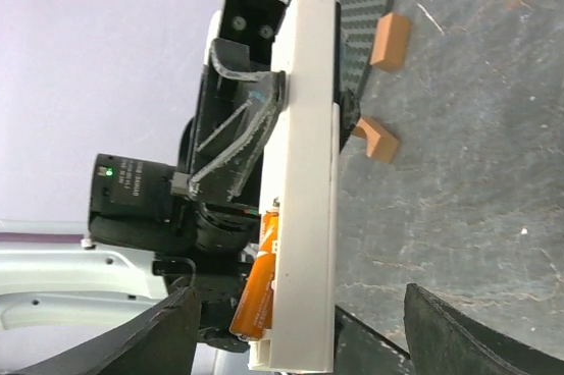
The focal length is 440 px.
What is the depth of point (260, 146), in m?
0.181
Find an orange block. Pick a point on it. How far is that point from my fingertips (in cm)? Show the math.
Where the fingertips would meet: at (300, 296), depth: about 14.9 cm
Orange block: at (395, 24), depth: about 45.4 cm
Forward = object depth - fingertip depth = 45.4 - 14.9 = 30.5 cm
Right of the fingertips: about 9.5 cm
Down from the fingertips: about -24.6 cm
Total distance = sqrt(forward^2 + right^2 + down^2) = sqrt(30.5^2 + 9.5^2 + (-24.6)^2) = 40.3 cm
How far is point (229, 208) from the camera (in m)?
0.241
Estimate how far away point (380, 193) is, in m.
0.462
